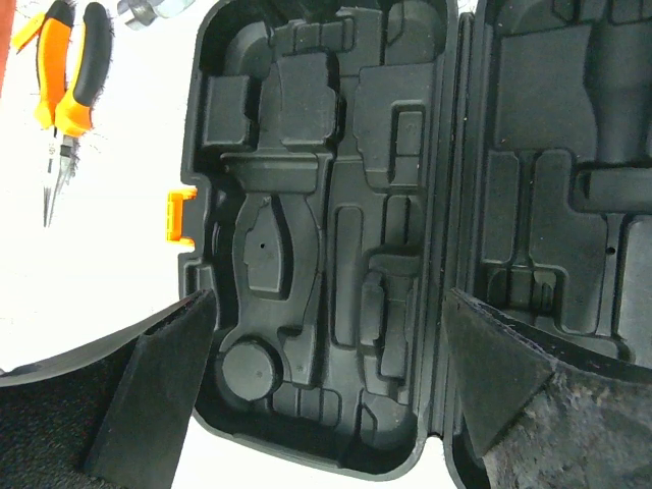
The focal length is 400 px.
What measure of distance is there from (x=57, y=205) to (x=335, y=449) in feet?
0.897

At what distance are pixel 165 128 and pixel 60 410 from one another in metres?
0.246

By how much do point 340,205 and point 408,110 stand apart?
0.061 m

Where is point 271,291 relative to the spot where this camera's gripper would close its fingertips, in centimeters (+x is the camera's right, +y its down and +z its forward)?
(-3.3, 0.6, 7.9)

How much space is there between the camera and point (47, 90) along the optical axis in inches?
11.29

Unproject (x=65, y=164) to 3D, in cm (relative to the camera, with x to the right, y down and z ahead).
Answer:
(-19.5, -6.3, 29.2)

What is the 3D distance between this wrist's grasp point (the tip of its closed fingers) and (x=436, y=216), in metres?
0.072

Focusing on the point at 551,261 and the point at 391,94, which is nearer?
the point at 551,261

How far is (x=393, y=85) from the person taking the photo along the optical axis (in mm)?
195

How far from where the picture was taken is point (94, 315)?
30.2cm

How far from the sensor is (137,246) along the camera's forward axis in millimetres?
286

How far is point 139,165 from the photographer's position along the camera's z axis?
283 millimetres

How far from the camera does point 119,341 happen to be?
0.093 meters

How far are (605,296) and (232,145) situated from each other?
0.650 ft

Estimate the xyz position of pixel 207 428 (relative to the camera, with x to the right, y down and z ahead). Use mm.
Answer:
(-72, 105, 232)

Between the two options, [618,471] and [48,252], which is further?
[48,252]

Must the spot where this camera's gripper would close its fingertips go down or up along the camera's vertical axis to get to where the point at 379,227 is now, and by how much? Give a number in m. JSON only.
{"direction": "up", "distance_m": 0.030}

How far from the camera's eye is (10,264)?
1.086ft

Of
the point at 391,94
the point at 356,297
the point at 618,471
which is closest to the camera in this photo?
the point at 618,471

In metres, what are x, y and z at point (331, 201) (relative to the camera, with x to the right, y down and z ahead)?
(0.001, -0.027, 0.227)

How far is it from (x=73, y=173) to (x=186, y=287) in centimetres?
15.6

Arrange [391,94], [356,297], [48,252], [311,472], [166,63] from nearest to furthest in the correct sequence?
[391,94] < [356,297] < [311,472] < [166,63] < [48,252]

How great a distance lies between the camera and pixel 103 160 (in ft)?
0.962

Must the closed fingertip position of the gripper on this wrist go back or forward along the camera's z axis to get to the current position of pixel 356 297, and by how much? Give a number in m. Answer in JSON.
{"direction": "forward", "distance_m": 0.071}

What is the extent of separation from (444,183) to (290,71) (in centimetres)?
10.2

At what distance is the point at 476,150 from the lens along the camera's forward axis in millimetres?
181

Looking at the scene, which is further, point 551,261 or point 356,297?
point 356,297
